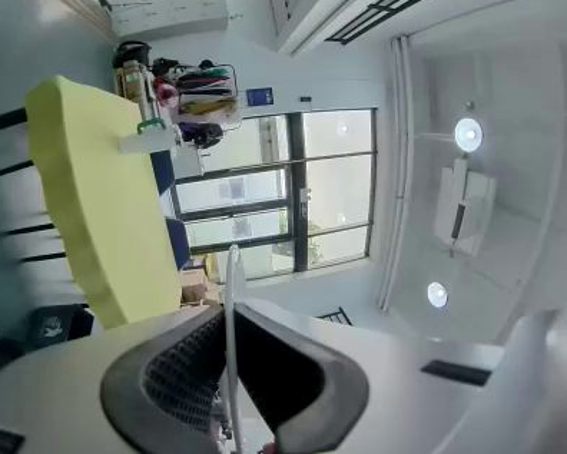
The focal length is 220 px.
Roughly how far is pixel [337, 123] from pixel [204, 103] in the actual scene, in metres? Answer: 2.65m
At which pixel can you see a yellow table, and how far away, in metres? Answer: [99, 195], 0.46m
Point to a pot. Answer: no pot in view
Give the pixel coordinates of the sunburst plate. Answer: no sunburst plate in this image
